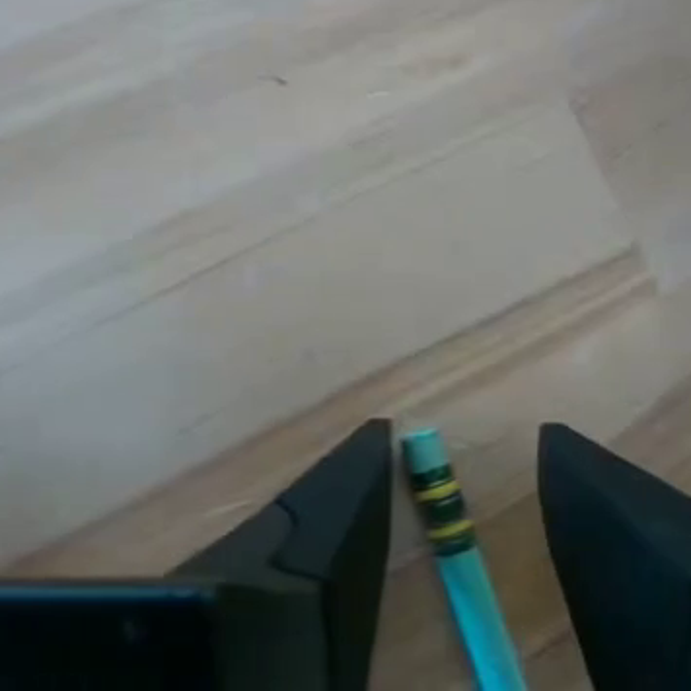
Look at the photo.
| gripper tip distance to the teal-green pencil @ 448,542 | 15 millimetres |
